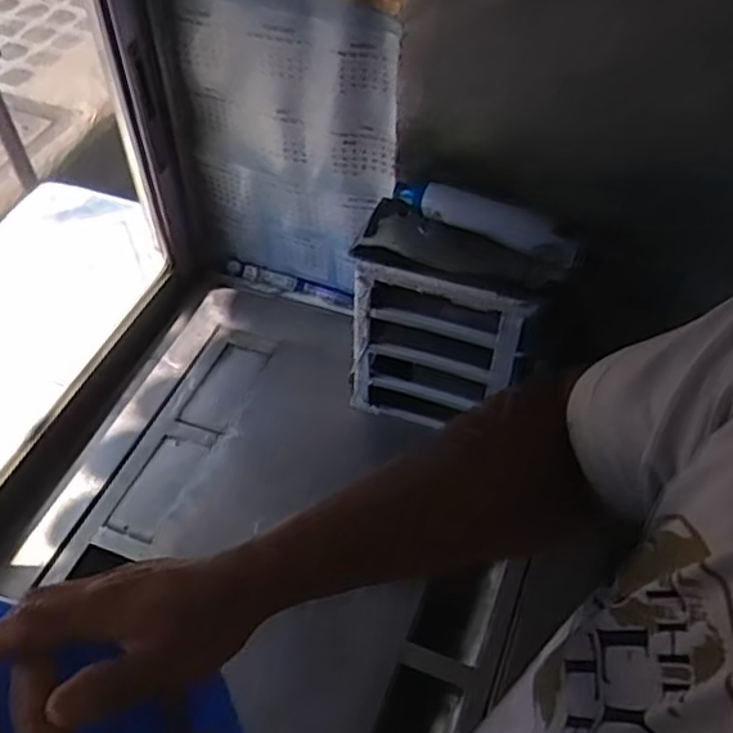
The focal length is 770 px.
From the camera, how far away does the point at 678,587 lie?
0.292m

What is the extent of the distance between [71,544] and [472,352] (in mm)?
524

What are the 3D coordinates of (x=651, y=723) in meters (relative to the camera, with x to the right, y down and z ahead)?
(0.106, 0.132, 0.287)

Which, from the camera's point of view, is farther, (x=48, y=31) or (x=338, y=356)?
(x=48, y=31)

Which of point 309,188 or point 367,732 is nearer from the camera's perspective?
point 367,732

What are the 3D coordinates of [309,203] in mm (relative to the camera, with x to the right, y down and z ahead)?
(-79, -224, 1065)

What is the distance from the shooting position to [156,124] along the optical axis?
102.9cm

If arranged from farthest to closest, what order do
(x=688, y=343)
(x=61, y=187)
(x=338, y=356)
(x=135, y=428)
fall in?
(x=61, y=187), (x=338, y=356), (x=135, y=428), (x=688, y=343)

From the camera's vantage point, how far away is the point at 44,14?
94.65 inches

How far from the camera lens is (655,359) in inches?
14.41

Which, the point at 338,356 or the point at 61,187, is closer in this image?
the point at 338,356

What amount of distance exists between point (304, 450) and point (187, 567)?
0.606m

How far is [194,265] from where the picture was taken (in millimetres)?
1187

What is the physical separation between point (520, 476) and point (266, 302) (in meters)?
0.801

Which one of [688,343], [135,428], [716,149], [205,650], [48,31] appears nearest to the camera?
[688,343]

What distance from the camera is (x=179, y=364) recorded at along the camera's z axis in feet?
3.581

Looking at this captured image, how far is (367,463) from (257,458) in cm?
14.3

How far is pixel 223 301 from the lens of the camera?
3.841ft

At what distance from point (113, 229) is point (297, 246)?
357 mm

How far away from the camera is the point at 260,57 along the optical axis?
3.075ft

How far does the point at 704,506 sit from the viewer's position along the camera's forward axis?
30.3cm

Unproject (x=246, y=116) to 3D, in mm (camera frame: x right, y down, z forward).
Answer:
(-156, -324, 1003)

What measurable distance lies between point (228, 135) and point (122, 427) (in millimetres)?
414
